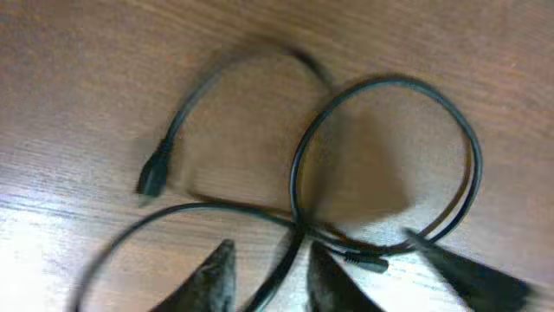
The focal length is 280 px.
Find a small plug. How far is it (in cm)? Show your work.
Position in the image: (152, 180)
Endpoints: (145, 164), (167, 171)
Size in pixels = sqrt((167 - 145)^2 + (171 - 164)^2) = 23 px
Real size ≈ 1.7 cm
Depth = focal length * real size / size in pixels = 280 * 1.7 / 23 = 20.7 cm
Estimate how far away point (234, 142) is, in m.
0.214
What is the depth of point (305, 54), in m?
0.200
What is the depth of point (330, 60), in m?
0.203
